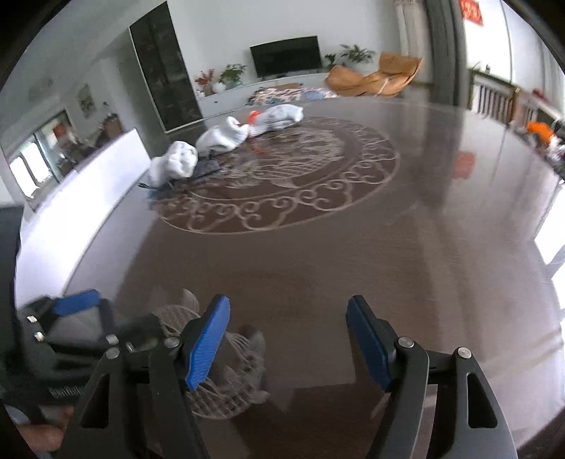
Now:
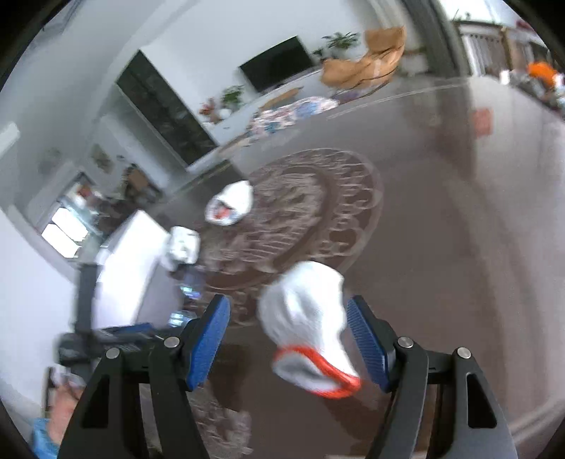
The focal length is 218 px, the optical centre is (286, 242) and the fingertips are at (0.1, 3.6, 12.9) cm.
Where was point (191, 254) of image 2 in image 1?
[190, 169]
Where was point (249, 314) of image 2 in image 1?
[262, 220]
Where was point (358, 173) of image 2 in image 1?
[375, 138]
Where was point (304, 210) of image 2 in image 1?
[324, 150]
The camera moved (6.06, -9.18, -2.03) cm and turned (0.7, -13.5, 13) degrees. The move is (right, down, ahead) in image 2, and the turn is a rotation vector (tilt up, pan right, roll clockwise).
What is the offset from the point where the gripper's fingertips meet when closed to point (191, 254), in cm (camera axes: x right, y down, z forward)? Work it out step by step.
In image 1: (190, 169)
Lens distortion: too large to triangulate
Estimated depth ≈ 32.9 cm
Right of the camera ≈ -15.3 cm
Down from the camera ≈ 1.8 cm
From the fingertips = (right, down, depth) - fingertips = (-15.3, 1.8, 32.9) - (0.1, 3.6, 12.9) = (-15.4, -1.8, 20.0) cm
Would the fingertips close on that exact spot? no
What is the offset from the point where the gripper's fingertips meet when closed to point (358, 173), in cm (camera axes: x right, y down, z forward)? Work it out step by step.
In image 1: (375, 138)
Lens distortion: too large to triangulate
Estimated depth ≈ 26.2 cm
Right of the camera ≈ 9.3 cm
Down from the camera ≈ -9.0 cm
From the fingertips = (right, down, depth) - fingertips = (9.3, -9.0, 26.2) - (0.1, 3.6, 12.9) = (9.2, -12.6, 13.3) cm
Would the fingertips close on that exact spot? no
